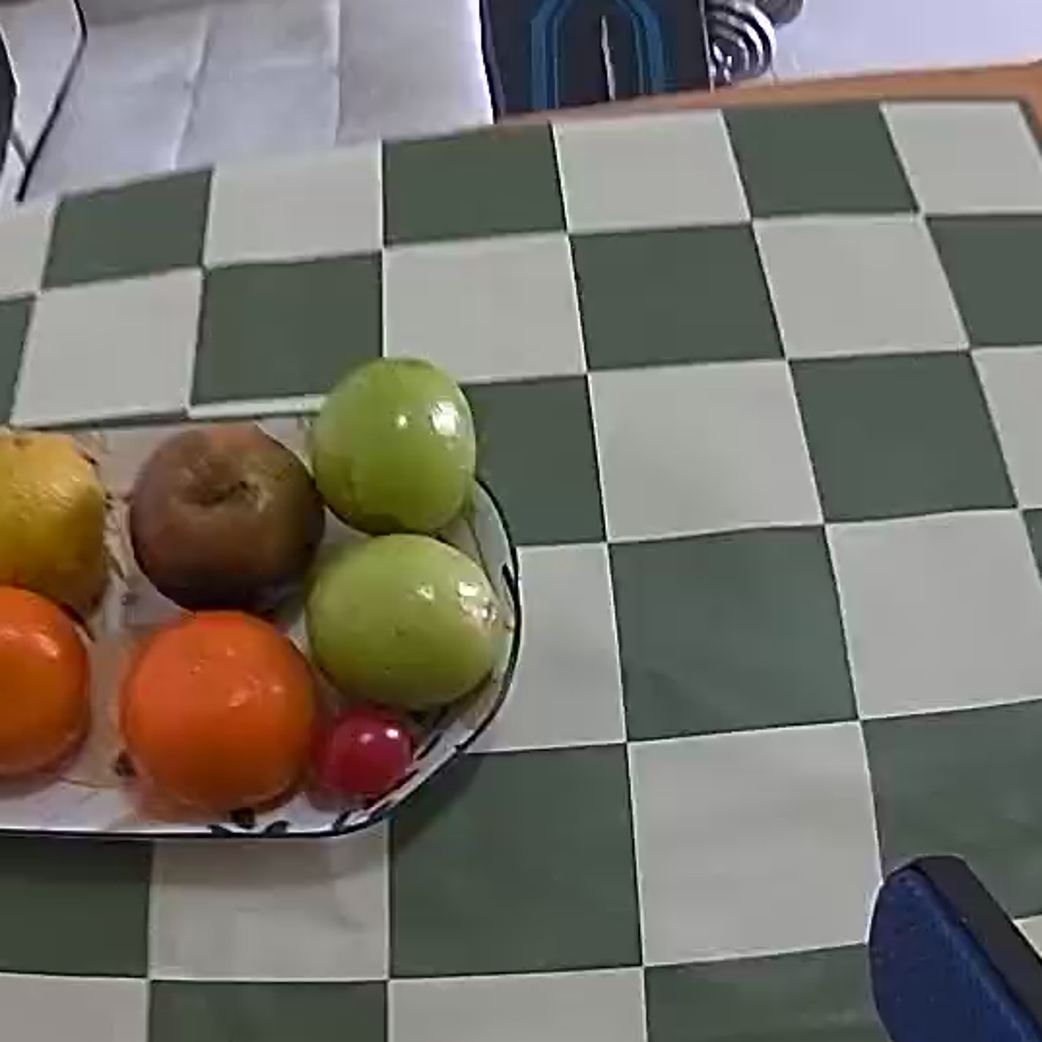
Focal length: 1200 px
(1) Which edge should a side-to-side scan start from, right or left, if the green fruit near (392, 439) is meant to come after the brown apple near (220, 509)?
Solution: Left
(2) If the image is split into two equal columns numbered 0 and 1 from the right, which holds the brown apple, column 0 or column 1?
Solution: Column 1
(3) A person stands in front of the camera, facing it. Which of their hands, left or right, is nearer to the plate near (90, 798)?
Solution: Right
